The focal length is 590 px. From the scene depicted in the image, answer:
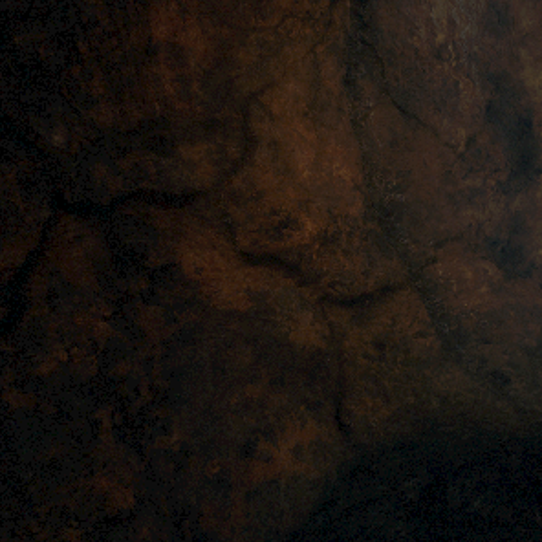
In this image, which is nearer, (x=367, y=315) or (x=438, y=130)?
(x=367, y=315)

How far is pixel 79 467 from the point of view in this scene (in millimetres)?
3419

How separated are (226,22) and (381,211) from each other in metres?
2.59

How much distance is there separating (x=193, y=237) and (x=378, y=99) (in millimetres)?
2705

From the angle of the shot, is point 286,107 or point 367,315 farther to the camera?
point 367,315

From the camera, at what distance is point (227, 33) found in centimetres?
430

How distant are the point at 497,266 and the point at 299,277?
103 inches

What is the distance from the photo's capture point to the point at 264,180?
14.5ft

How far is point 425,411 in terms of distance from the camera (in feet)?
15.3

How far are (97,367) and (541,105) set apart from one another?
634cm

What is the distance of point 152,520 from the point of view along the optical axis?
3552mm

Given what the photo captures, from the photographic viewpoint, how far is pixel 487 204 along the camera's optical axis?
6.48 metres

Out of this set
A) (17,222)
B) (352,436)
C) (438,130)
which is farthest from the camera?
(438,130)

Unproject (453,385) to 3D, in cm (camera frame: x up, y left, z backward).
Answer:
(-93, -153, -493)

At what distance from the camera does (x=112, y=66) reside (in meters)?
3.94

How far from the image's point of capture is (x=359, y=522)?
4036 millimetres

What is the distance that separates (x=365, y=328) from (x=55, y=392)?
2510 mm

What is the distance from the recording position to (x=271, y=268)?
14.9 ft

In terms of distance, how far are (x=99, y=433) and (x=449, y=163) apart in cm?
434

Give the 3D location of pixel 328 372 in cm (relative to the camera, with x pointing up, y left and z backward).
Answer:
(-79, -47, -476)

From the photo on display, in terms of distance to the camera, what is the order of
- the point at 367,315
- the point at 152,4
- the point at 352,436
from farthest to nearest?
the point at 367,315, the point at 352,436, the point at 152,4

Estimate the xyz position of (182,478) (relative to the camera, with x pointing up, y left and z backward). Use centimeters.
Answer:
(-132, 56, -398)

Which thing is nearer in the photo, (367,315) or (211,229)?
(211,229)
